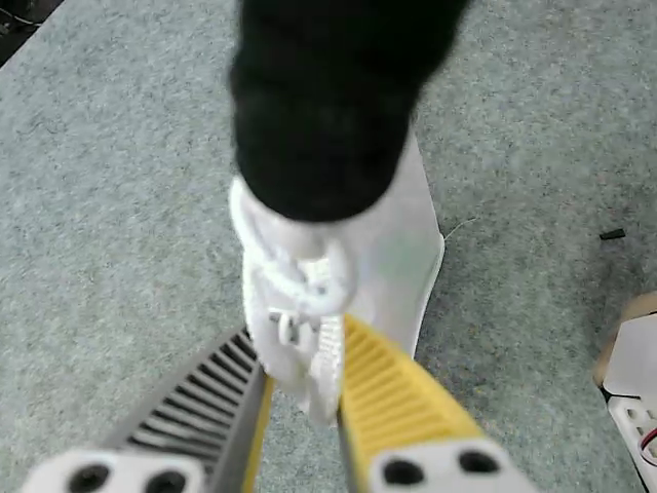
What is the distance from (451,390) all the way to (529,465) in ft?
0.187

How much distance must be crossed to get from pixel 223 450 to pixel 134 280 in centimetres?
29.4

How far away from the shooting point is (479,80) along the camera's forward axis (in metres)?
0.354

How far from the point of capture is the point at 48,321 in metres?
0.347

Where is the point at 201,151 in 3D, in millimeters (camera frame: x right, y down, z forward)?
(-101, -78, 376)

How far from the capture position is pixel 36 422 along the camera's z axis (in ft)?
1.058

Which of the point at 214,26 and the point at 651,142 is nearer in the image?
the point at 651,142

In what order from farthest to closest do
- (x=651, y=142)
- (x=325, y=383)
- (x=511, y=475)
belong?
(x=651, y=142) → (x=325, y=383) → (x=511, y=475)

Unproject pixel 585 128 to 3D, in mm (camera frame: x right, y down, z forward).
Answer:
(182, -83, 327)

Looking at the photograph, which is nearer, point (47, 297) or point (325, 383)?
point (325, 383)

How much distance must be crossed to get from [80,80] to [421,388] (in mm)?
446

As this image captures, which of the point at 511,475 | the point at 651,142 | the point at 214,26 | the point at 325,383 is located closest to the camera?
the point at 511,475

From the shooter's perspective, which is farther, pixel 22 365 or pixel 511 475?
pixel 22 365

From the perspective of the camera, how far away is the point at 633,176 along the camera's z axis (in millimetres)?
310

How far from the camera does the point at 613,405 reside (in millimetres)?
263

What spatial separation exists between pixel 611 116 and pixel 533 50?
0.253 feet

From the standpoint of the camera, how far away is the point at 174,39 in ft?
1.381

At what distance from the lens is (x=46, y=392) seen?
1.078ft

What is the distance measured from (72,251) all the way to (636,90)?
43.6 centimetres

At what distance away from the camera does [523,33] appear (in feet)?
1.186

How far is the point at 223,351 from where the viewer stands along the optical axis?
10.6 cm

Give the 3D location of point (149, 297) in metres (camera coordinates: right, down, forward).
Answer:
(-0.129, 0.036, 0.340)

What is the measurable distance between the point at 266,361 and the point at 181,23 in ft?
1.363
